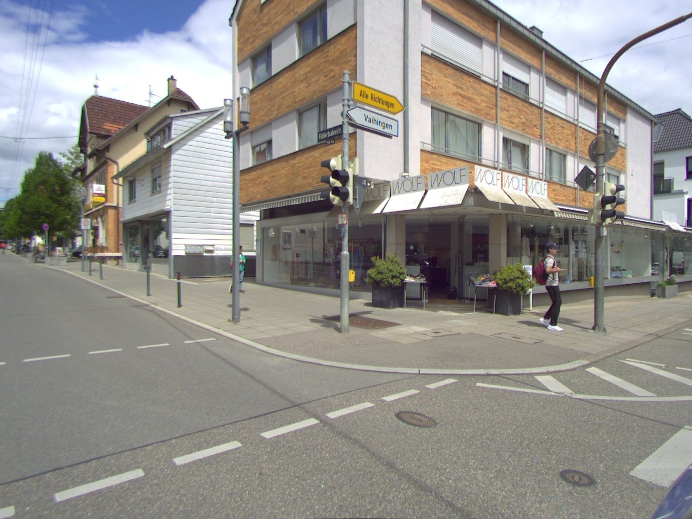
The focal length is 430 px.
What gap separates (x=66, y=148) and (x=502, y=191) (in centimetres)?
4607

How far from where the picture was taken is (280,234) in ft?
59.1

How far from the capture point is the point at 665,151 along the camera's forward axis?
31051 millimetres

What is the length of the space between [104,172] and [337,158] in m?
31.3

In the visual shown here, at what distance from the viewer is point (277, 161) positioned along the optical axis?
1463 cm

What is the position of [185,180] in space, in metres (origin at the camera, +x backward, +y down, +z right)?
(-20.42, -3.59, -7.52)

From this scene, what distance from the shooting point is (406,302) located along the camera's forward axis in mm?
11761

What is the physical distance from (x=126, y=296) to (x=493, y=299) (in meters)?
11.1

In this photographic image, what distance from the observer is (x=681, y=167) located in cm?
3028

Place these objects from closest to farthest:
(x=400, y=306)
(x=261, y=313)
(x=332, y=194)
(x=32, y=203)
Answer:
(x=332, y=194) → (x=261, y=313) → (x=400, y=306) → (x=32, y=203)

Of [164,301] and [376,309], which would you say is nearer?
[376,309]

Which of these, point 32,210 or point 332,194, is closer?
point 332,194

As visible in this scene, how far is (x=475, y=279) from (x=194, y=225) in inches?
573

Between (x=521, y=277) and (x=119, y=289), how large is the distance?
43.5 ft

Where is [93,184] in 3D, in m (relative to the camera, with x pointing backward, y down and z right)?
(-31.47, -5.20, -18.17)

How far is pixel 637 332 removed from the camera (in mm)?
8898

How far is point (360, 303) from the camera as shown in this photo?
11723mm

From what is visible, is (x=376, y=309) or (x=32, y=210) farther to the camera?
(x=32, y=210)

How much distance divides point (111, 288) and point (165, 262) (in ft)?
18.4

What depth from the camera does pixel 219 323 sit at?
350 inches

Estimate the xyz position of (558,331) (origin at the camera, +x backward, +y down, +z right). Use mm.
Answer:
(-8524, 1401, 4273)

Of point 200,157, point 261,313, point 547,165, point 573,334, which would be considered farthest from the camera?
point 200,157

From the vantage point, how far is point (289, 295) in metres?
13.4
